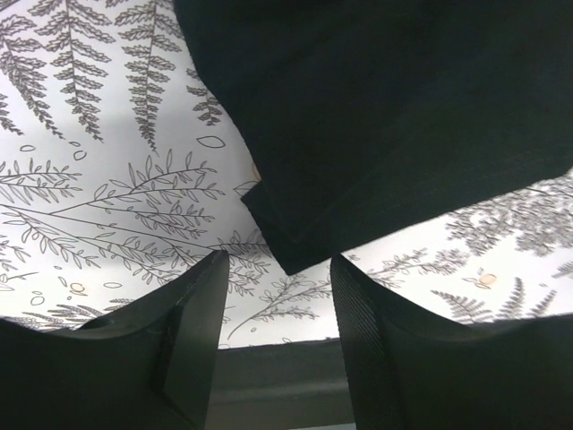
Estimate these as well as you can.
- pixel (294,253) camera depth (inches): 6.0
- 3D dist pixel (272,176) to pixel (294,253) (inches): 1.9
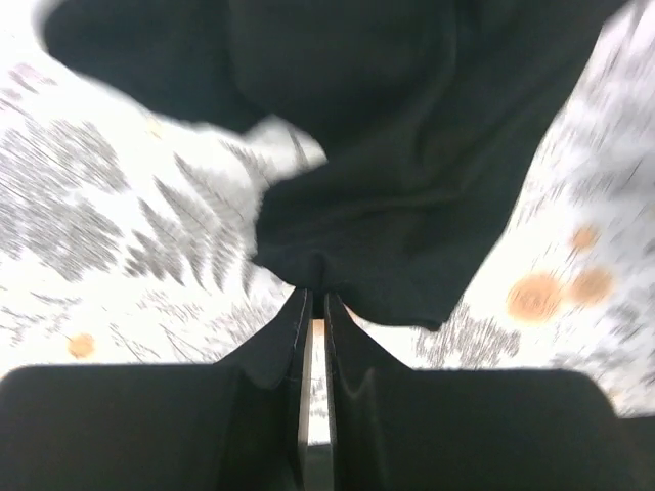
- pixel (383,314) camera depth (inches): 11.2
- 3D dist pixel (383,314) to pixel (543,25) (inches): 7.7
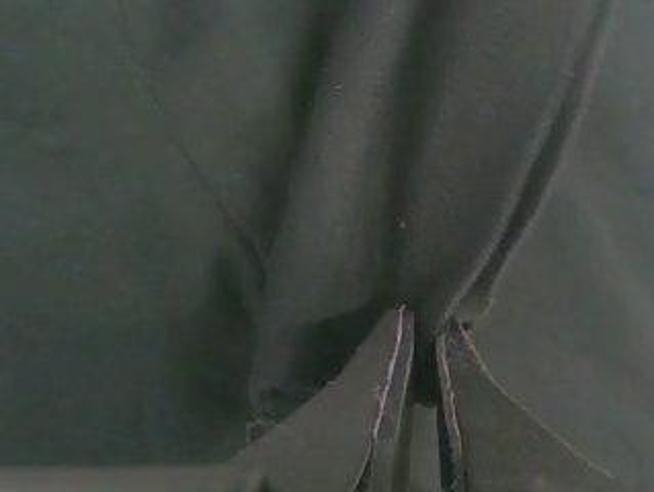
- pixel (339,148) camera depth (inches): 6.3
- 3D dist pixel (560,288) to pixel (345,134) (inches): 2.9
